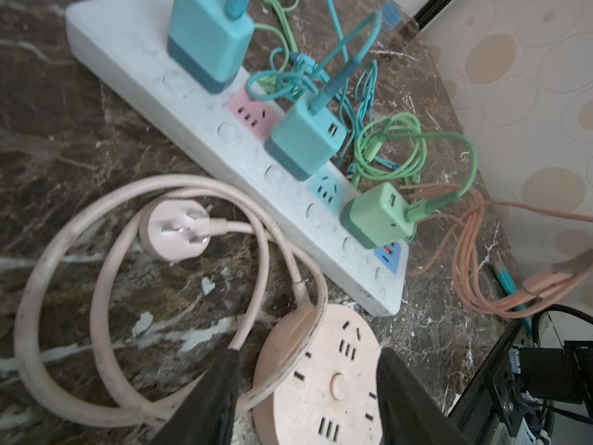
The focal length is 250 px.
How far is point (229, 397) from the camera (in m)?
0.09
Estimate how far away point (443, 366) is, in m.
0.29
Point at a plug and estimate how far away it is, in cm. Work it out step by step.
Pixel: (306, 138)
Opposite edges: (281, 164), (330, 111)
Size in the image = sqrt((330 - 281)^2 + (164 - 111)^2) = 72 px
Real size: about 4.9 cm
Depth = focal length * real size / size in the image = 250 * 4.9 / 72 = 17.0 cm
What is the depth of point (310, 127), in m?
0.16
